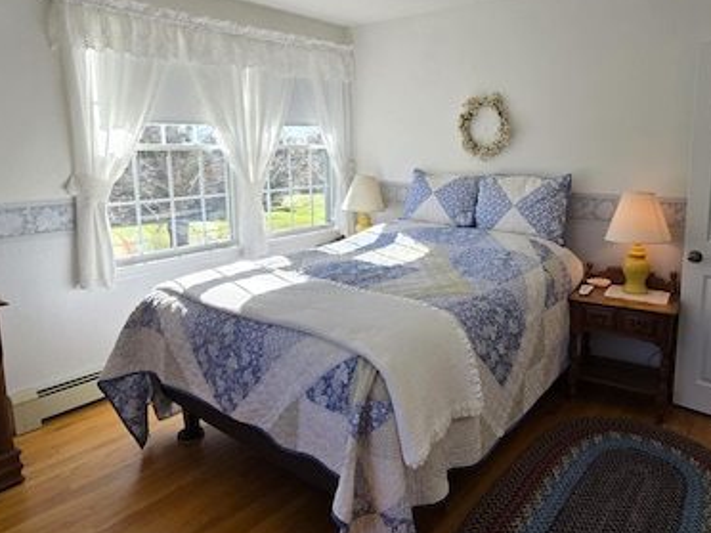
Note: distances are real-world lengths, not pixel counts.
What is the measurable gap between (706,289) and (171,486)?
264 centimetres

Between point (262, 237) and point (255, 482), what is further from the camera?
point (262, 237)

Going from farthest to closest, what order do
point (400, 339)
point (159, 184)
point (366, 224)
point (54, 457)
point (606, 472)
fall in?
1. point (366, 224)
2. point (159, 184)
3. point (54, 457)
4. point (606, 472)
5. point (400, 339)

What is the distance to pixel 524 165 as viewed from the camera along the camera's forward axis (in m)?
3.22

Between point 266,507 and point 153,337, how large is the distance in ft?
2.87

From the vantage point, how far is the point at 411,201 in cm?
356

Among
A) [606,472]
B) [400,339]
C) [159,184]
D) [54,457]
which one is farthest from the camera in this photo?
[159,184]

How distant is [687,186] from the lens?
2.55m

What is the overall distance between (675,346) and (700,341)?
13cm

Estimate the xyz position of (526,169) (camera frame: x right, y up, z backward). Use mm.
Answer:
(1130, 645, -3215)

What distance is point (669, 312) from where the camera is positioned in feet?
7.85

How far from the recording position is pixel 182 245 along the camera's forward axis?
354 centimetres

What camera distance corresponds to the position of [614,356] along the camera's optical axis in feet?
9.86

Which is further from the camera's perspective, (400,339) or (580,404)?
(580,404)

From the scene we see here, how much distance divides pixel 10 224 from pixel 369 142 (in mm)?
2405

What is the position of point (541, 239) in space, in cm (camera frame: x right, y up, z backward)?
(110, 16, -290)

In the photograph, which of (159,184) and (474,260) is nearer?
(474,260)

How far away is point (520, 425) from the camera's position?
2.60 meters

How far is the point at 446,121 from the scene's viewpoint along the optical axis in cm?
357

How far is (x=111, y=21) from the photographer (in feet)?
9.30

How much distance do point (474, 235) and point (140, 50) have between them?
2158mm

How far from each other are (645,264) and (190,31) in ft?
9.63

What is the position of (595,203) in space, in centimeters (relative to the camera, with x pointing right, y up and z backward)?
(146, 39, -295)
